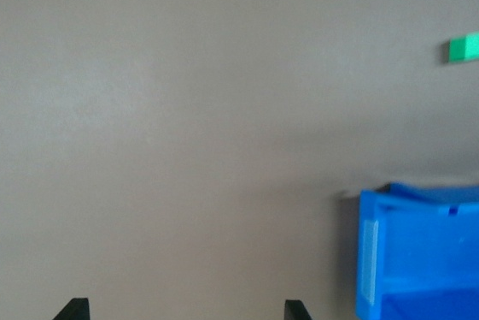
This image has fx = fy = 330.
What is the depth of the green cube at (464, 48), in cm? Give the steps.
True size ≈ 3.8 cm
Edge pixels: (464, 36), (464, 61)
Size in the image = 61 - 36 = 25 px
Distance from the camera = focal length · true size / size in the image = 330 · 3.8 / 25 = 50.2 cm
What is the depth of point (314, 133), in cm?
56.9
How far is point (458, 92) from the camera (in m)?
0.553
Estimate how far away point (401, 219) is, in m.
0.606
